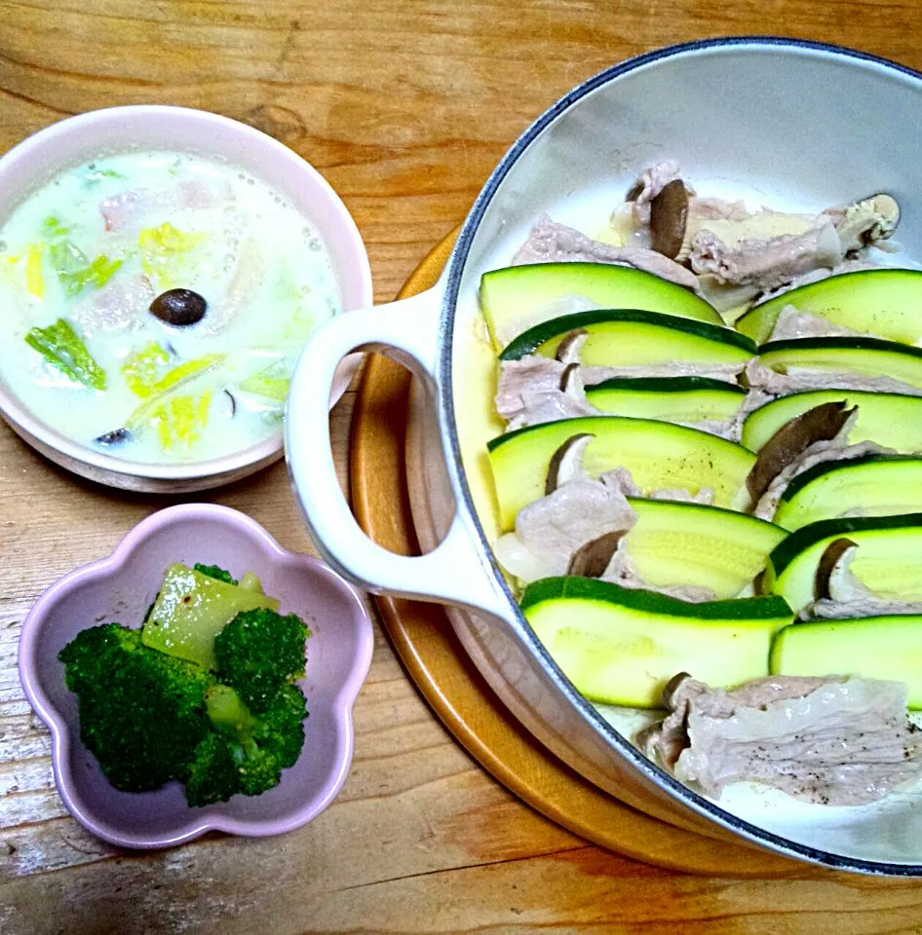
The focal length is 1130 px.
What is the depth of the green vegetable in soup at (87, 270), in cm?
41.6
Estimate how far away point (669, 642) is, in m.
0.37
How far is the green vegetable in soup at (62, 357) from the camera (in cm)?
40.4
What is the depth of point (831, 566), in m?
0.40
